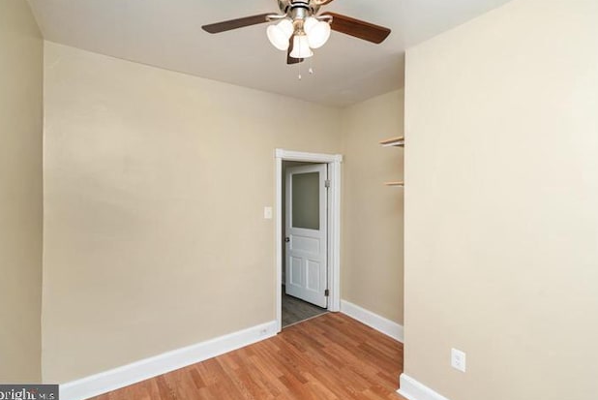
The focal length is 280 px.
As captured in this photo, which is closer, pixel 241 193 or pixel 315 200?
pixel 241 193

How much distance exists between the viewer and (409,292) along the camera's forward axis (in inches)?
81.3

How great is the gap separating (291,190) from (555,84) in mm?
3011

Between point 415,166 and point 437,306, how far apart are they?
976 mm

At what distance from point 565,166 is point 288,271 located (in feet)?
10.9

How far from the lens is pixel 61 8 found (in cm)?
158

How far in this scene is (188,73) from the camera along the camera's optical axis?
2.43m

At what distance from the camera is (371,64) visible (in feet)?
7.45

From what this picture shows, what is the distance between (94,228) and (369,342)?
262 centimetres

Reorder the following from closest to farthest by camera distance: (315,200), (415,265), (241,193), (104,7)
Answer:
1. (104,7)
2. (415,265)
3. (241,193)
4. (315,200)

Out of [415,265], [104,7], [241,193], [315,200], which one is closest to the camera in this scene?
[104,7]

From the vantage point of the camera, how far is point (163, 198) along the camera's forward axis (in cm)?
236

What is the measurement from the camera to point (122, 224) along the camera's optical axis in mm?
2194

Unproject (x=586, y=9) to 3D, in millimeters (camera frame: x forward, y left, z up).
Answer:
(1280, -1321, 875)

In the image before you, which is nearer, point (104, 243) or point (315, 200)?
point (104, 243)

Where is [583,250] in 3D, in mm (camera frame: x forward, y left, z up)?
(1300, -1328, -234)

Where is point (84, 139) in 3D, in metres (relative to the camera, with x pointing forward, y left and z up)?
(2.06, 1.56, 0.44)

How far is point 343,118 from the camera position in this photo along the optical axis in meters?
3.50

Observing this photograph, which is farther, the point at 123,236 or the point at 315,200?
the point at 315,200

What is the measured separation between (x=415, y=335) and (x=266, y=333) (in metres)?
1.51

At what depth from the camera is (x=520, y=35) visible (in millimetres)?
1492

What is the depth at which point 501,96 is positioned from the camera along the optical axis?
1.57 metres

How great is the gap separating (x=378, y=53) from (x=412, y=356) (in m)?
2.24
